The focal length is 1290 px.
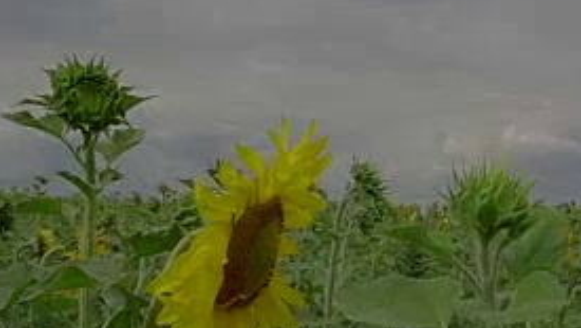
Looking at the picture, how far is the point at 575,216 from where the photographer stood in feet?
22.4

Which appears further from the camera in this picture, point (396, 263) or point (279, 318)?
point (396, 263)

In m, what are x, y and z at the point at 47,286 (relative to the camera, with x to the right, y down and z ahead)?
(-0.27, 0.14, 1.44)

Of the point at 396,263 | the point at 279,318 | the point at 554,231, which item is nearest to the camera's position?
the point at 554,231

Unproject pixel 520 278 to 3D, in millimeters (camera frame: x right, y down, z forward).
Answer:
(253, 125, 1406)

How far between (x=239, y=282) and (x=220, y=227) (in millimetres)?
104

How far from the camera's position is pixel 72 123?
196cm

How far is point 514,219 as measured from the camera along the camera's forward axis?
4.53ft

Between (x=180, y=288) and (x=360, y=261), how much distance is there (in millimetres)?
2696

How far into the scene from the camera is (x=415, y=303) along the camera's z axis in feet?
4.52

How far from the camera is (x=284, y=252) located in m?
1.76

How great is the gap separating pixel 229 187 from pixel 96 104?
41cm

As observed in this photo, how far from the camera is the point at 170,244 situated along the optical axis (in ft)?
5.04

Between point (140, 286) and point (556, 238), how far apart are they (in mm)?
515

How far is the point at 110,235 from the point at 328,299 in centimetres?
127

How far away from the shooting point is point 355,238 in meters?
3.66

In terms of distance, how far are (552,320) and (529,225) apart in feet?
3.25

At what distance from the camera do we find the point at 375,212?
10.9ft

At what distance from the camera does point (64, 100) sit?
6.40 feet

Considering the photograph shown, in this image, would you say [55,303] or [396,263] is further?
[396,263]

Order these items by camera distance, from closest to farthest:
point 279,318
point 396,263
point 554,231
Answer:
point 554,231
point 279,318
point 396,263

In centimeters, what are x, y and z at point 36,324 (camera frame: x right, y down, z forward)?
(-46, 29, 234)
